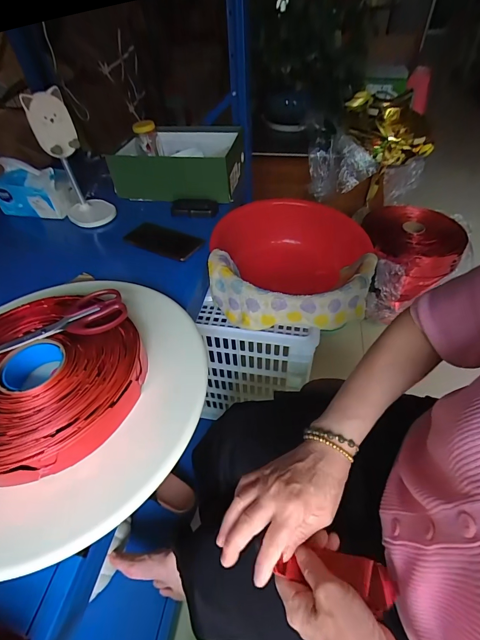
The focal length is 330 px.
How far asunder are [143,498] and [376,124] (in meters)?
1.374

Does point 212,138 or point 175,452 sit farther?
point 212,138

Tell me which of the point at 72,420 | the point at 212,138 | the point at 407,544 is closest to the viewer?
the point at 407,544

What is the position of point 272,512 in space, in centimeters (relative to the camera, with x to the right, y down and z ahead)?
(3.1, 18.1, 30.6)

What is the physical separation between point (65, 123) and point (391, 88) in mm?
1532

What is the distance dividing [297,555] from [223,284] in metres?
0.434

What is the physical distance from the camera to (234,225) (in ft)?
2.409

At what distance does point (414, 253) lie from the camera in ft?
3.596

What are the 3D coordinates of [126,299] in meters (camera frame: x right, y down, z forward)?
(-0.191, -0.035, 0.547)

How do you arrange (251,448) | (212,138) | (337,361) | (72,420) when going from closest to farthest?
(72,420)
(251,448)
(212,138)
(337,361)

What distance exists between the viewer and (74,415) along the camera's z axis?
358 mm

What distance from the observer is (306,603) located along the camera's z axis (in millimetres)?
269

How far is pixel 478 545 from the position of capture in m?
0.194

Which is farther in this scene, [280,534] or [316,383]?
[316,383]

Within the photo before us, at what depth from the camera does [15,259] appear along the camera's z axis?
85.8 cm

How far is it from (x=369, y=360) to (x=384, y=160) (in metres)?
1.184

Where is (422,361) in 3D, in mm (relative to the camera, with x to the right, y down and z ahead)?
(206, 47, 367)

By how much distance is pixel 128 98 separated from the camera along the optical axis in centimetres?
156.8

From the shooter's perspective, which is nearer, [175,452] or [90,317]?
[175,452]

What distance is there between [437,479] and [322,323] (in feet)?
1.205

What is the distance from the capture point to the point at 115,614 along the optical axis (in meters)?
0.703

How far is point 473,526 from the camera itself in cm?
20.0

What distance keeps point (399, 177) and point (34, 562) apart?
5.064ft
